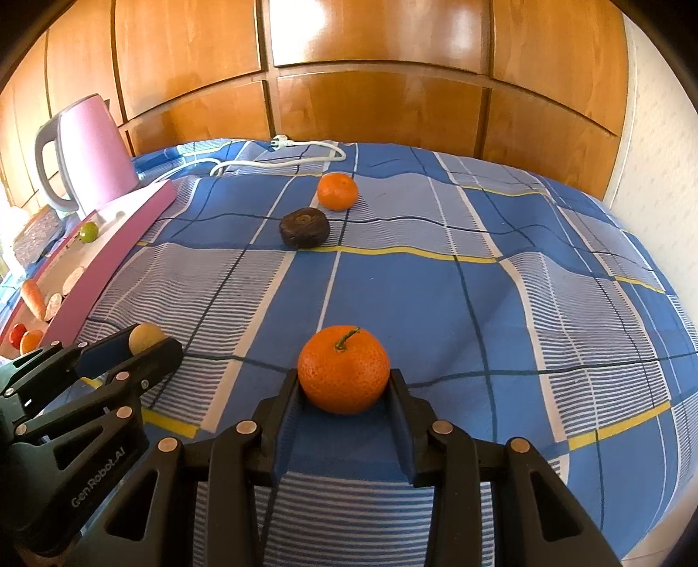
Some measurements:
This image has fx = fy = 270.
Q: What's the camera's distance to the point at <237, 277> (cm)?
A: approx. 18.3 centimeters
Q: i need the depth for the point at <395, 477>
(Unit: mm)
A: approx. 90 millimeters
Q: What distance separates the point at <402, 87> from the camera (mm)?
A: approx. 330 millimeters
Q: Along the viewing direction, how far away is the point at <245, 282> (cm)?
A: approx. 17.8 centimeters
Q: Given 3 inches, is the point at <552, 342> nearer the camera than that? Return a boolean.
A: false
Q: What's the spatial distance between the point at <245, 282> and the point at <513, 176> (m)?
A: approx. 0.416 meters
